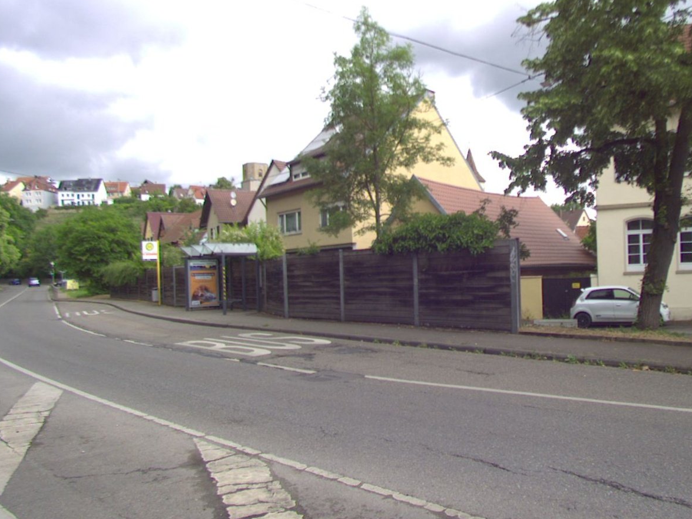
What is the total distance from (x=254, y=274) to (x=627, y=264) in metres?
15.5

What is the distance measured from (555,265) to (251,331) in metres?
18.2

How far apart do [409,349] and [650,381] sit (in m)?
5.18

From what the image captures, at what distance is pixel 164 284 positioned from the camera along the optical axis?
107ft

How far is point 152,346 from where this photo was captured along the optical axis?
50.9 feet

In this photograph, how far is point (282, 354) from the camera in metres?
12.3

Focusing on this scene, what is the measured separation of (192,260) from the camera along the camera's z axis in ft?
82.7

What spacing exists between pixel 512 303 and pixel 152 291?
93.5 feet

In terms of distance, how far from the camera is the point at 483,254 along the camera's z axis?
13301 millimetres

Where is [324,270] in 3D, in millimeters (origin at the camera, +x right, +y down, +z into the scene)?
(-635, 329, 18051)

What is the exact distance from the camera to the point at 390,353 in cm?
1174

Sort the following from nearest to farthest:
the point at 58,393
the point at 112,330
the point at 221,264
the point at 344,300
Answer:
the point at 58,393, the point at 344,300, the point at 112,330, the point at 221,264

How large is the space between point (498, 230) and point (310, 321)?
24.2 feet

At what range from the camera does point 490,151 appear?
1491 cm

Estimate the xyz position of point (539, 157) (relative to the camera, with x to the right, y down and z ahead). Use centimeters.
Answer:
(489, -251, 1458)

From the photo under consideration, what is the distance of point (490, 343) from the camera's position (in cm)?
1147

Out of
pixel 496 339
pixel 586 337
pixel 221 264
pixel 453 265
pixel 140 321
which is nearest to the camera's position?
pixel 586 337

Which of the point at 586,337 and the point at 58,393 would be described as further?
the point at 586,337

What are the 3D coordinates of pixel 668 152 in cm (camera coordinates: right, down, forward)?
(760, -247, 1331)

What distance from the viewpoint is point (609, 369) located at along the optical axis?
28.5 ft

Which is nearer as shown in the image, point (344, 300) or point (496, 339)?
point (496, 339)

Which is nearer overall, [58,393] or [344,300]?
[58,393]

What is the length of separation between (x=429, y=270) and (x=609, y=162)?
5105 millimetres
